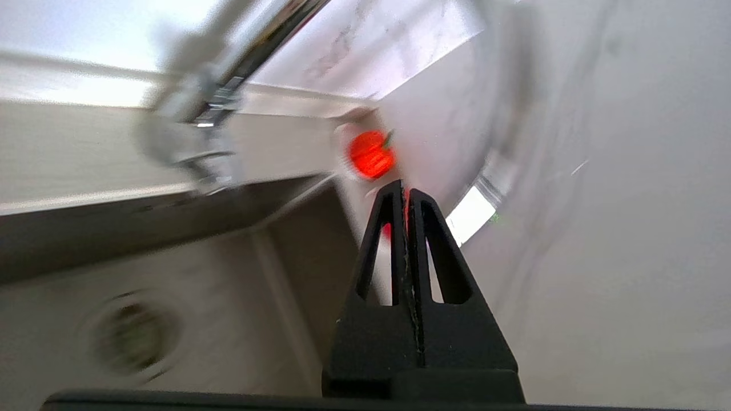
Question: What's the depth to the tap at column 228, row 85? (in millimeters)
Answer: 333 millimeters

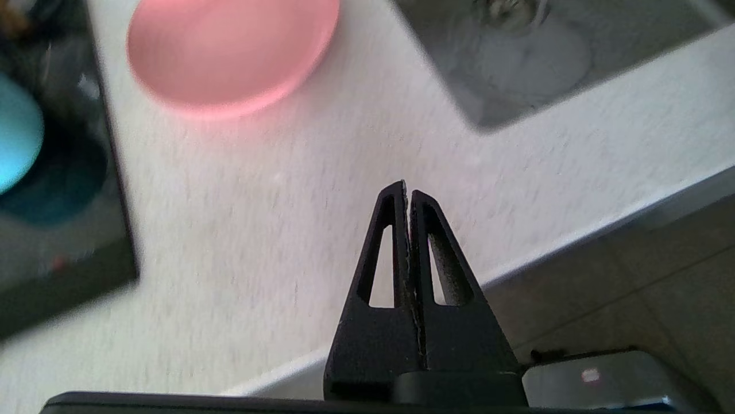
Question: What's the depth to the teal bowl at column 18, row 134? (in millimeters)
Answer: 303 millimeters

